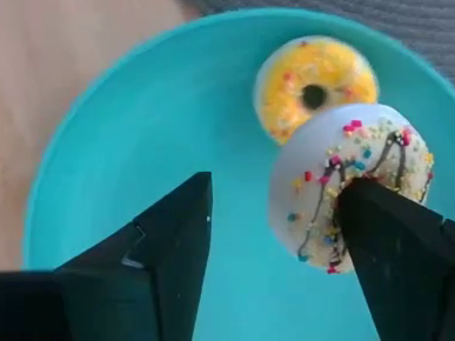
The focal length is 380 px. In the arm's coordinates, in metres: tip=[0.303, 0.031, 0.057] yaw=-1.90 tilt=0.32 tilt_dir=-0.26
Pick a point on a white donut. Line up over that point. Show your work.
White donut: at (326, 172)
Spot straight below the gripper: (284, 191)
Offset right in the image ≈ 0.008 m
Offset up in the image ≈ 0.008 m
Image right, in the arm's axes = (cos(yaw), sin(yaw)) = (cos(-1.90), sin(-1.90)) = (-0.323, -0.946)
Image up, in the arm's axes = (-sin(yaw), cos(yaw)) = (0.946, -0.323)
Move = offset right × image right + offset up × image up = 0.008 × (-0.323, -0.946) + 0.008 × (0.946, -0.323) = (0.005, -0.010) m
Goal = tip + move = (0.303, 0.031) + (0.005, -0.010) = (0.308, 0.021) m
Length of the move = √(0.005² + (-0.010)²) = 0.011 m
Lined up already (within 0.02 m)? 0.011 < 0.02, so yes
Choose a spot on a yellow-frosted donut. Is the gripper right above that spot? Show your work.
Yellow-frosted donut: at (314, 88)
Spot straight below the gripper: (284, 191)
Offset right in the image ≈ 0.015 m
Offset up in the image ≈ 0.031 m
Image right, in the arm's axes = (cos(yaw), sin(yaw)) = (cos(-1.90), sin(-1.90)) = (-0.323, -0.946)
Image up, in the arm's axes = (-sin(yaw), cos(yaw)) = (0.946, -0.323)
Move = offset right × image right + offset up × image up = 0.015 × (-0.323, -0.946) + 0.031 × (0.946, -0.323) = (0.024, -0.024) m
Goal = tip + move = (0.303, 0.031) + (0.024, -0.024) = (0.327, 0.007) m
Length of the move = √(0.024² + (-0.024)²) = 0.034 m
Lined up (within 0.02 m)? 0.034 ≥ 0.02, so no
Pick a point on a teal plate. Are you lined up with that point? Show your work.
Teal plate: at (144, 141)
Spot straight below the gripper: (284, 191)
Offset right in the image ≈ -0.057 m
Offset up in the image ≈ 0.009 m
Image right, in the arm's axes = (cos(yaw), sin(yaw)) = (cos(-1.90), sin(-1.90)) = (-0.323, -0.946)
Image up, in the arm's axes = (-sin(yaw), cos(yaw)) = (0.946, -0.323)
Move = offset right × image right + offset up × image up = -0.057 × (-0.323, -0.946) + 0.009 × (0.946, -0.323) = (0.027, 0.051) m
Goal = tip + move = (0.303, 0.031) + (0.027, 0.051) = (0.330, 0.082) m
Length of the move = √(0.027² + 0.051²) = 0.058 m
Lined up (within 0.02 m)? 0.058 ≥ 0.02, so no
